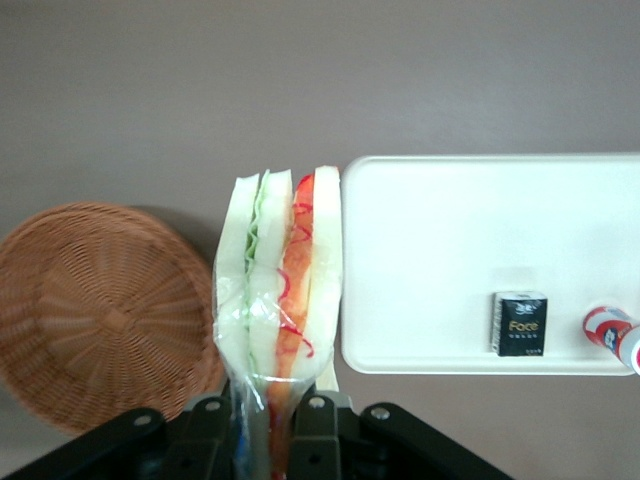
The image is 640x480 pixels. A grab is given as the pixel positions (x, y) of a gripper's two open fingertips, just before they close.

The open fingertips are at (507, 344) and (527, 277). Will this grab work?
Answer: No

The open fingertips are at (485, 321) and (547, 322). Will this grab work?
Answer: Yes

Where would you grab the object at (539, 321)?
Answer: [[482, 320], [550, 317]]

